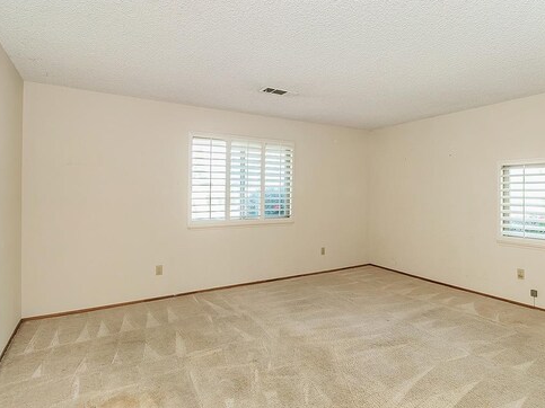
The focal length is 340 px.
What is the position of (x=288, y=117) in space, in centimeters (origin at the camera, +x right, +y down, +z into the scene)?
(25, -130, 508)

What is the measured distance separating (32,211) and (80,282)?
2.93 ft

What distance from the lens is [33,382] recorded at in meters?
2.53

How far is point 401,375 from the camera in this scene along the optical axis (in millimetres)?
2412

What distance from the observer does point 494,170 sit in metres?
4.02

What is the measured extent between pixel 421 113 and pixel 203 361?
4.06m

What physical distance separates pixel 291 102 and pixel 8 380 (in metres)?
3.61

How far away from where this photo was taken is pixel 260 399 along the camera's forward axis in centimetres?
221

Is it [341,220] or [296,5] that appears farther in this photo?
[341,220]

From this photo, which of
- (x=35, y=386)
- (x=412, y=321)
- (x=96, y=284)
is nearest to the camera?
(x=35, y=386)

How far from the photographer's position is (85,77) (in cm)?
349

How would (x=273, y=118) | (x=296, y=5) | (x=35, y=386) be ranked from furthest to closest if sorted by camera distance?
1. (x=273, y=118)
2. (x=35, y=386)
3. (x=296, y=5)

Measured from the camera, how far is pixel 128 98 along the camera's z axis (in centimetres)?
414

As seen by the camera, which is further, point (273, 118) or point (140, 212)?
point (273, 118)

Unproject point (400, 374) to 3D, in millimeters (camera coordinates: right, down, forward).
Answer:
(934, 1241, 2428)

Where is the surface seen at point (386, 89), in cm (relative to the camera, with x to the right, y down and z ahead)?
(124, -124, 356)

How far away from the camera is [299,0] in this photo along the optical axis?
6.38 ft

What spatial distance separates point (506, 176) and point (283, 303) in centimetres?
313

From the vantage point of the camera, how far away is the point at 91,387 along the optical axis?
2.44 m

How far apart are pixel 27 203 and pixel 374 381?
368cm

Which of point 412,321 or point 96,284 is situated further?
point 96,284

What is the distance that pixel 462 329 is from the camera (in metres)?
3.17

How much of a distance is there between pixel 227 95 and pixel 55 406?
3.13 m
